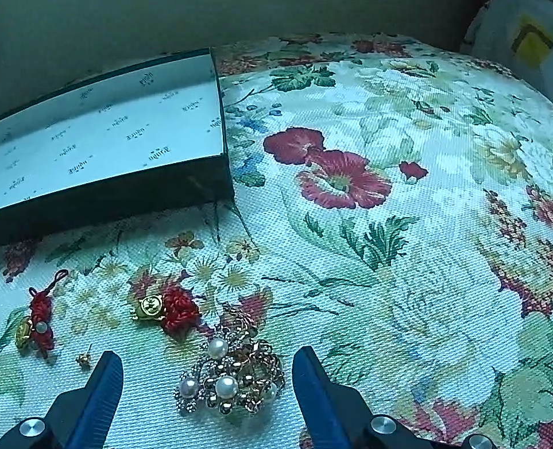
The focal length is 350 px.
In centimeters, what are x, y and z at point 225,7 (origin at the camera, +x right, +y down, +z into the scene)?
(-6.7, -38.0, 52.5)

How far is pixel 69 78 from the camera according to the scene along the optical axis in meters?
0.521

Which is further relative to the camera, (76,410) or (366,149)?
(366,149)

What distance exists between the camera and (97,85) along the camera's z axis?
0.339 meters

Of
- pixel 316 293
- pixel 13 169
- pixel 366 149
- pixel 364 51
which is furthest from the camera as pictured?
pixel 364 51

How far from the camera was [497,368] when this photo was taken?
0.461 ft

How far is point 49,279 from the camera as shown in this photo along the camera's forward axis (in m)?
0.190

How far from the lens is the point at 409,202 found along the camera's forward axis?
21.7 cm

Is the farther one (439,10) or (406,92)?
(439,10)

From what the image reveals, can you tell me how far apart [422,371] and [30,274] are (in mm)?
243

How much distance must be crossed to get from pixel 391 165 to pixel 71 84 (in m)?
0.476

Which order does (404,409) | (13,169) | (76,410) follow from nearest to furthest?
(76,410) → (404,409) → (13,169)

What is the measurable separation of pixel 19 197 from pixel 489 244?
1.203ft

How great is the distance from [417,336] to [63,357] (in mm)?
184

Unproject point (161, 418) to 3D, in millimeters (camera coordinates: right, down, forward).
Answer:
(-49, 86, 133)

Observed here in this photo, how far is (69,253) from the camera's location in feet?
0.670

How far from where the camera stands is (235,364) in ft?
0.445

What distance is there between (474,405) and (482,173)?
174 mm

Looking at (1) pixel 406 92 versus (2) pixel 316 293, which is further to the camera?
(1) pixel 406 92

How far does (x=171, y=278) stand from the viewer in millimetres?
186

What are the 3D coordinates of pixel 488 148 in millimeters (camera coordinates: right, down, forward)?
(185, -70, 260)

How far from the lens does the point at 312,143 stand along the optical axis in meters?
0.264

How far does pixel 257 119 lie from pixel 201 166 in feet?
0.369
